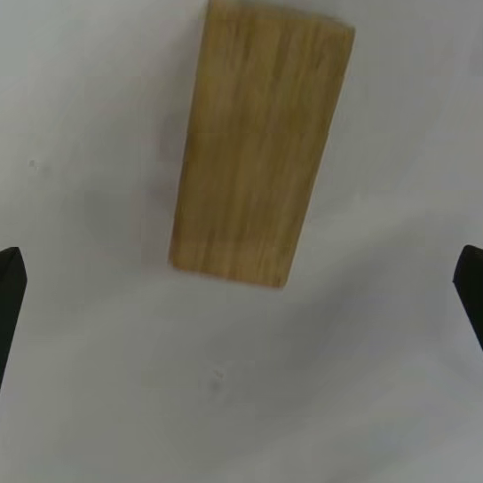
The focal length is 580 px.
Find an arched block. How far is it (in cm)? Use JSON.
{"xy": [263, 150], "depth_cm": 12.2}
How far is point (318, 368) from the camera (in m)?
0.189
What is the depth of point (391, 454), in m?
0.207
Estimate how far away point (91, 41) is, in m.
0.140
